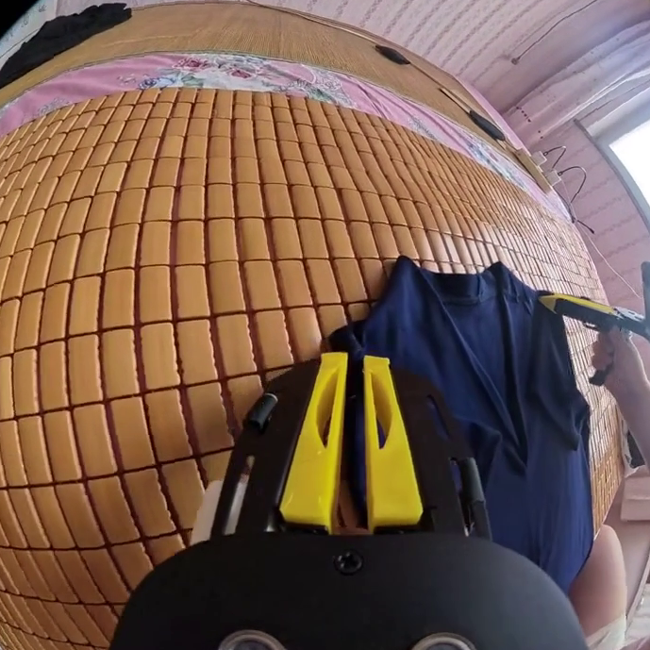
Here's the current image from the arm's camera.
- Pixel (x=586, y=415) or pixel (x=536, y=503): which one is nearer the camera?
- pixel (x=536, y=503)
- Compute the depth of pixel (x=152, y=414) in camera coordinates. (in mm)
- about 138 millimeters
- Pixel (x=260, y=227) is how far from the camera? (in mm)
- about 214 millimeters
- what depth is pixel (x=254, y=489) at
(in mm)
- about 63 millimeters
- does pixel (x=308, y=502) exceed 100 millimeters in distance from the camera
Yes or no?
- no
